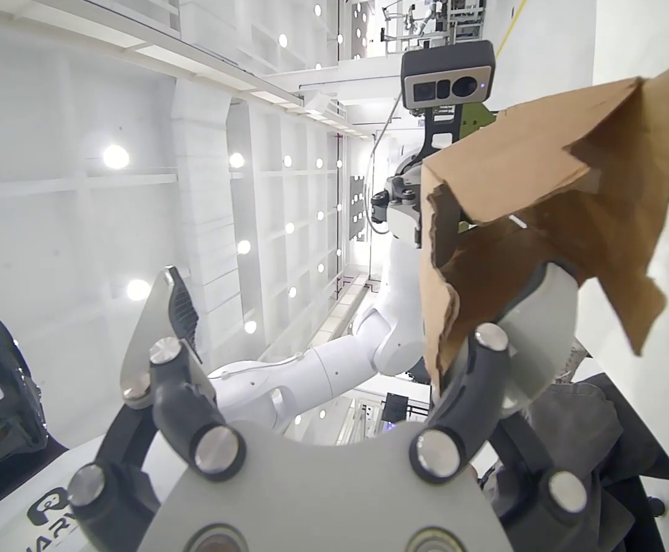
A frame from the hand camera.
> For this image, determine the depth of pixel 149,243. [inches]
Approximately 148.4 inches.
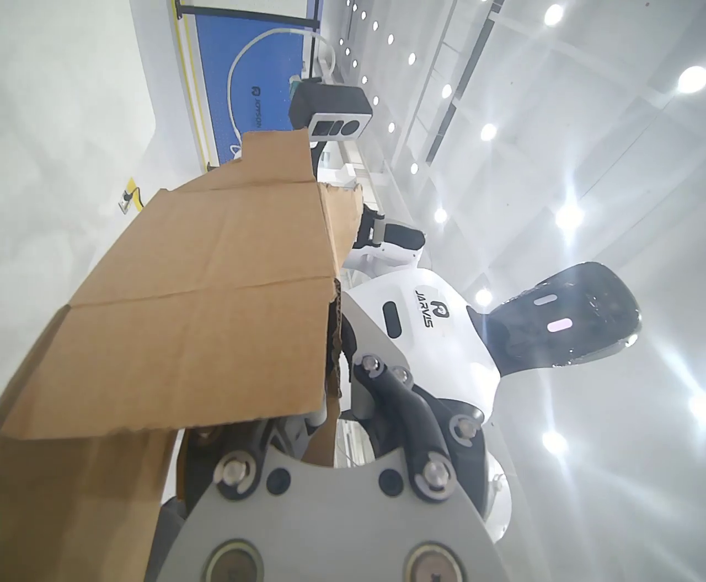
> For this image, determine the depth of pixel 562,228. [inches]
Approximately 134.9 inches.
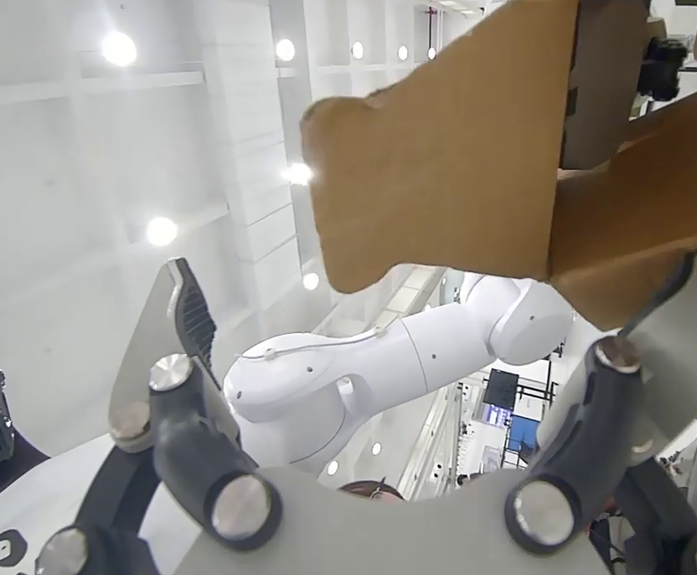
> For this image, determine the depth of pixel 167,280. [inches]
Approximately 4.4 inches.
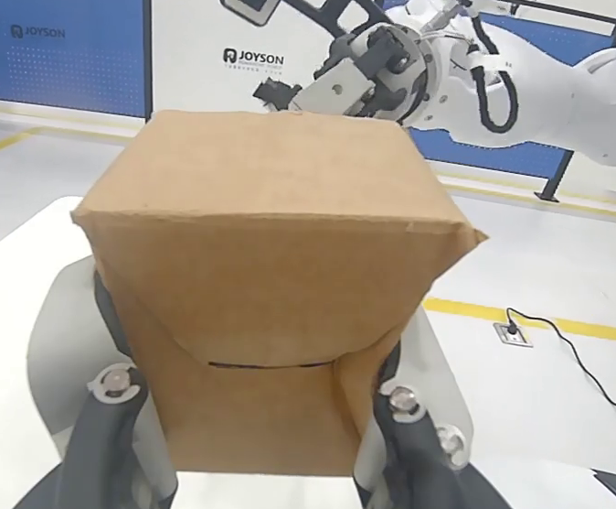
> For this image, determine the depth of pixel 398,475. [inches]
Approximately 3.1 inches.
